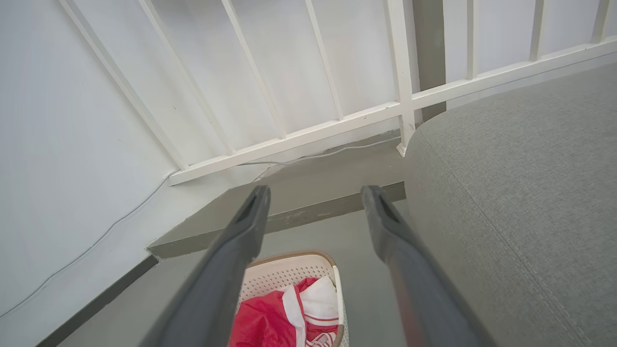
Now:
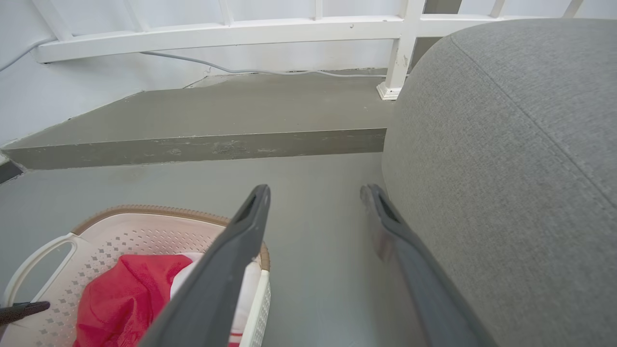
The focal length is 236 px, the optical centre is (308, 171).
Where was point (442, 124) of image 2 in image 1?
[421, 182]
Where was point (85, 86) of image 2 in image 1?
[194, 194]
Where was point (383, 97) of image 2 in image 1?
[403, 155]
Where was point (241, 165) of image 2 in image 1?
[308, 228]
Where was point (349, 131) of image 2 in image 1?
[382, 187]
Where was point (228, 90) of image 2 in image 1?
[287, 176]
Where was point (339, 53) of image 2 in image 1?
[361, 129]
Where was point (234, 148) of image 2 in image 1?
[301, 217]
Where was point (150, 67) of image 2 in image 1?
[232, 172]
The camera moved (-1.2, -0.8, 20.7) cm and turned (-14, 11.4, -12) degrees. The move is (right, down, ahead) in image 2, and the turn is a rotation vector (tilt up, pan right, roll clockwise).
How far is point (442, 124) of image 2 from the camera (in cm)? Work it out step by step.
Same point in image 1: (421, 182)
Lens distortion: small
Without the rotation = (421, 182) rotated by (14, -11.4, 12) degrees = (370, 143)
Shift in x = 370 − 442 = -72 px
Pixels from centre = 370 − 308 = 62 px
Depth = (focal length × move right − pixels from centre × move ahead) ÷ shift = (236 × (-1.2) − 62 × 20.7) ÷ (-72) = (-283.2 − 1283.4) ÷ (-72) = -1566.6 ÷ (-72) = 21.8 cm
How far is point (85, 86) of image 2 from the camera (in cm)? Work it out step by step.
Same point in image 1: (194, 194)
Lens distortion: too large to triangulate
Depth ≈ 61.8 cm
